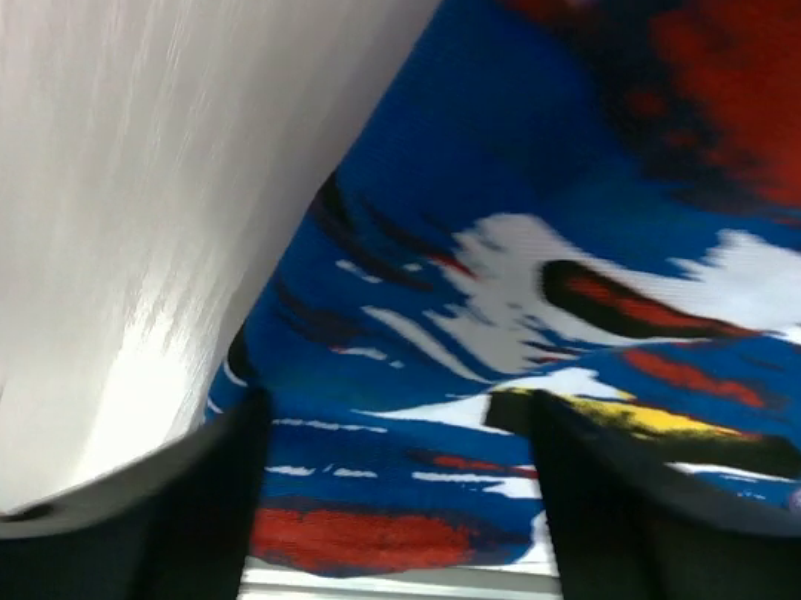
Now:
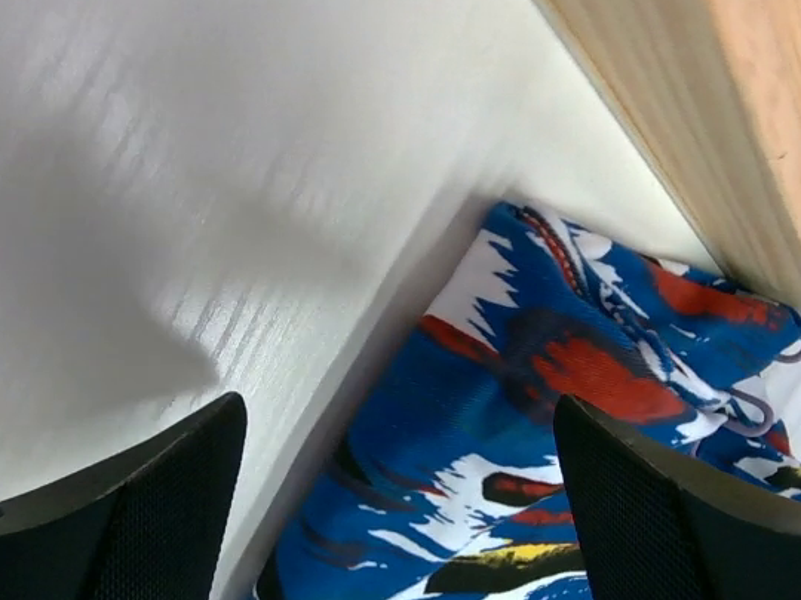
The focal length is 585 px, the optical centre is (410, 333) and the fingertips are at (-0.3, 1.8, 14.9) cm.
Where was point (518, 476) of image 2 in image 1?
[614, 280]
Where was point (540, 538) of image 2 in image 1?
[683, 408]
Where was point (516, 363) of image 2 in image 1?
[624, 31]
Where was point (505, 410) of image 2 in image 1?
[585, 131]
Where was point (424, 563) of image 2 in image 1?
[457, 378]
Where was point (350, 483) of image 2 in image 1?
[329, 225]
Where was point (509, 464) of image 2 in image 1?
[598, 253]
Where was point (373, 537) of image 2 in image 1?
[369, 316]
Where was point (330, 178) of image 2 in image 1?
out of view
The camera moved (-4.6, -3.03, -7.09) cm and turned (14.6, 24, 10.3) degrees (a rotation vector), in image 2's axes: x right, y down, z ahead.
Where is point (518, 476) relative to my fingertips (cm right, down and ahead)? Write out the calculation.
Match in image 1: (614, 280)
Lens distortion: small
Corrected for the turn = (614, 280) rotated by (-14.6, -24, -10.3) degrees = (363, 418)
Shift in x = 363 - 518 = -155 px
Pixels from centre = 363 - 410 = -47 px
Depth = (focal length × move right - pixels from centre × move ahead) / shift = (585 × (-4.6) - (-47) × (-7.09)) / (-155) = (-2691 - 333.23) / (-155) = -3024.23 / (-155) = 19.5 cm
Right of the camera = (x - centre x) × depth / focal length = (518 - 410) × 19.5 / 585 = 3.6 cm
Down from the camera = (y - centre y) × depth / focal length = (476 - 333) × 19.5 / 585 = 4.8 cm
Offset = (right, down, depth) - fingertips = (3.6, 4.8, 19.5) - (-0.3, 1.8, 14.9) = (3.9, 3.0, 4.6) cm
Between the fingers? no
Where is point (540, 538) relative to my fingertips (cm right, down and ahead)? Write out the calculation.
Match in image 1: (683, 408)
Lens distortion: small
Corrected for the turn = (683, 408) rotated by (-14.6, -24, -10.3) degrees = (449, 525)
Shift in x = 449 - 540 = -91 px
Pixels from centre = 449 - 410 = 39 px
Depth = (focal length × move right - pixels from centre × move ahead) / shift = (585 × (-4.6) - 39 × (-7.09)) / (-91) = (-2691 - (-276.51)) / (-91) = -2414.49 / (-91) = 26.5 cm
Right of the camera = (x - centre x) × depth / focal length = (540 - 410) × 26.5 / 585 = 5.9 cm
Down from the camera = (y - centre y) × depth / focal length = (538 - 333) × 26.5 / 585 = 9.3 cm
Offset = (right, down, depth) - fingertips = (5.9, 9.3, 26.5) - (-0.3, 1.8, 14.9) = (6.2, 7.5, 11.6) cm
Between the fingers? no
